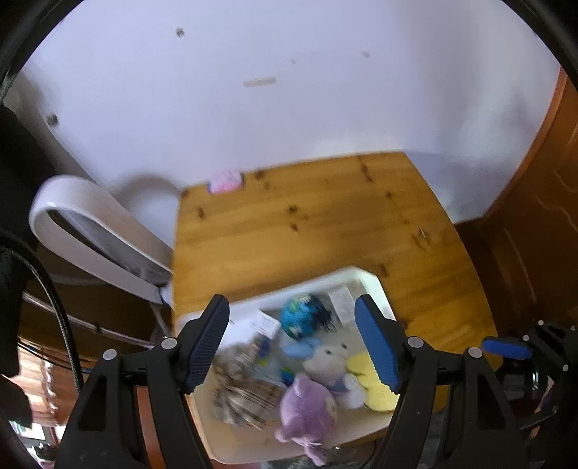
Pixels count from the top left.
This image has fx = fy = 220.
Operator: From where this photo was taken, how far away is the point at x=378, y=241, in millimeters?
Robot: approx. 425 millimetres
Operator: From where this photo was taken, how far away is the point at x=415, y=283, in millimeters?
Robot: approx. 375 millimetres
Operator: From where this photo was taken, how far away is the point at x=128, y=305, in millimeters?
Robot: approx. 764 millimetres
